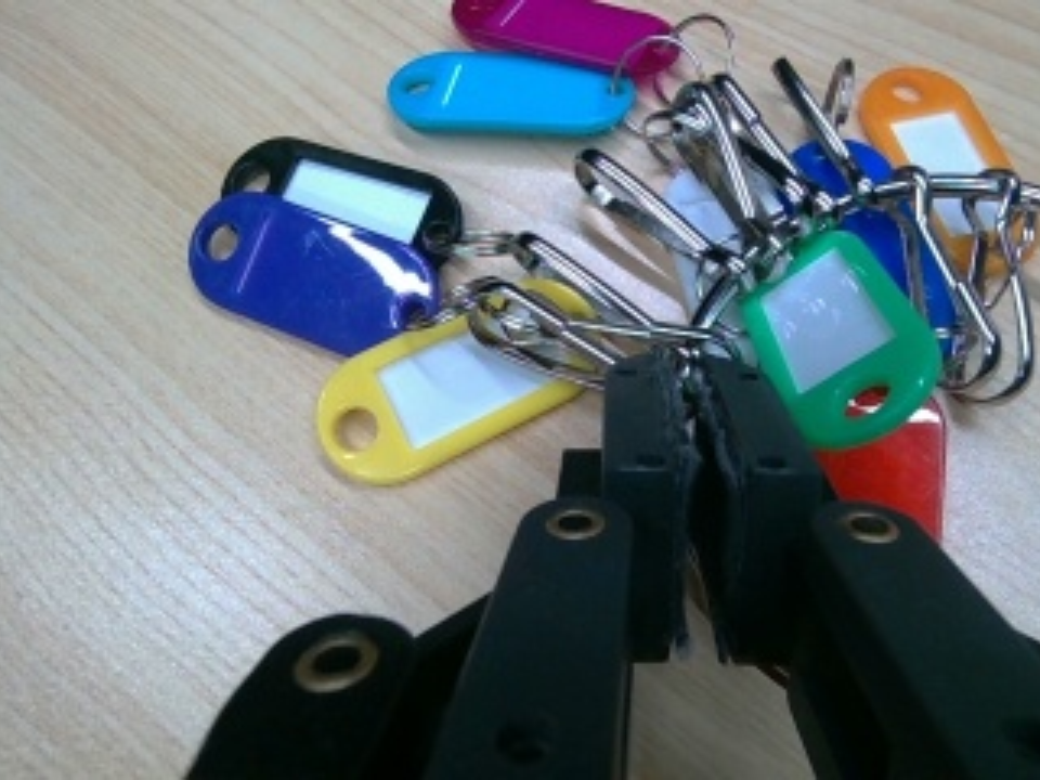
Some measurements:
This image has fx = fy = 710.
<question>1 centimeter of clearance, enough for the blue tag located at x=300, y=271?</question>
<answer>no</answer>
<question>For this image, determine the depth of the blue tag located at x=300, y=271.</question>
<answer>The camera is 12.1 centimeters from the blue tag located at x=300, y=271.</answer>
